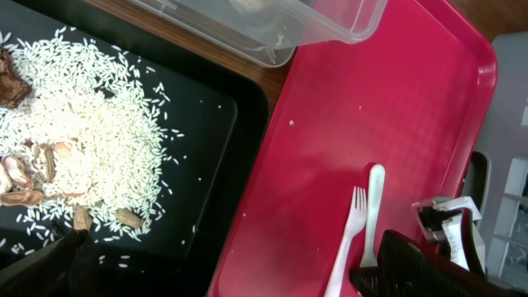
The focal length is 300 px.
Prompt: In the end effector frame, what up/down move lines me up with the black tray seen at (168,273)? Give it in centimetres.
Response: Move 14 cm down.

Prompt: Give me the side offset to the white fork seen at (358,212), measured from the fingertips. Give it in centimetres.
Response: Probably 13 cm right.

Prompt: What forward advance puts the fingertips level with the black tray seen at (168,273)? Give it in centimetres.
Response: Looks like 10 cm.

Prompt: Which direction, left or right, aligns the end effector with the red tray seen at (386,98)?
Response: Right!

Prompt: What's the remaining forward stroke to the white fork seen at (358,212)? Give it in centimetres.
Response: The white fork seen at (358,212) is 19 cm ahead.

Prompt: how far forward must the claw go to be level with the red tray seen at (386,98)
Give it in centimetres.
Response: Something like 25 cm.

